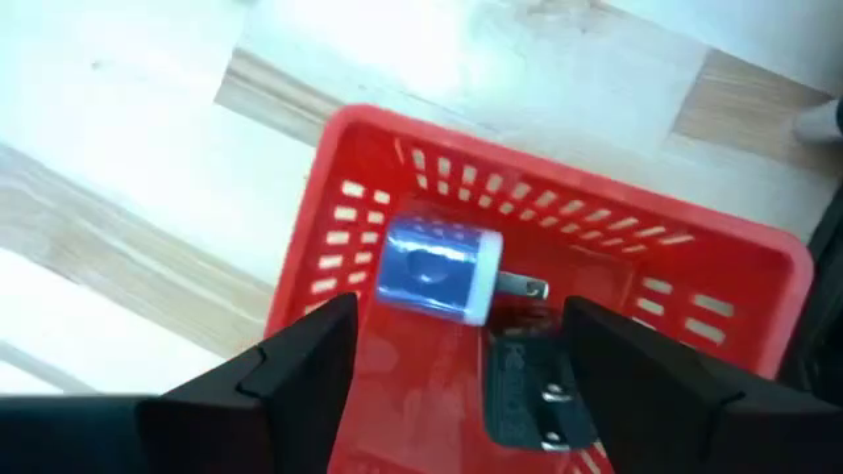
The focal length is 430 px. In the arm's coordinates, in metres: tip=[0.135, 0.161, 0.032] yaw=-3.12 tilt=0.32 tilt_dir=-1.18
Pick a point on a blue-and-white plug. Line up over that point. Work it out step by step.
Blue-and-white plug: pixel (441, 277)
Where the gripper would land: (464, 307)
Gap right in the image ≈ -0.007 m
Gap up in the image ≈ 0.008 m
Image right, in the arm's axes = (cos(yaw), sin(yaw)) = (cos(-3.12), sin(-3.12)) = (-1.000, -0.022)
Image up, in the arm's axes = (-sin(yaw), cos(yaw)) = (0.022, -1.000)
Move = gap right · image right + gap up · image up = -0.007 · (-1.000, -0.022) + 0.008 · (0.022, -1.000) = (0.007, -0.008) m
Goal = tip + move = (0.135, 0.161) + (0.007, -0.008) = (0.142, 0.153) m
Length of the move = √(0.007² + (-0.008)²) = 0.011 m
Lined up before moving (within 0.02 m)? 0.011 < 0.02, so yes
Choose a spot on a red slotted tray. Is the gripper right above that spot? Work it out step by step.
Red slotted tray: pixel (738, 270)
Where the gripper would land: (464, 307)
Gap right in the image ≈ 0.065 m
Gap up in the image ≈ 0.013 m
Image right, in the arm's axes = (cos(yaw), sin(yaw)) = (cos(-3.12), sin(-3.12)) = (-1.000, -0.022)
Image up, in the arm's axes = (-sin(yaw), cos(yaw)) = (0.022, -1.000)
Move = gap right · image right + gap up · image up = 0.065 · (-1.000, -0.022) + 0.013 · (0.022, -1.000) = (-0.065, -0.014) m
Goal = tip + move = (0.135, 0.161) + (-0.065, -0.014) = (0.070, 0.147) m
Length of the move = √((-0.065)² + (-0.014)²) = 0.066 m
Lined up (within 0.02 m)? 0.066 ≥ 0.02, so no
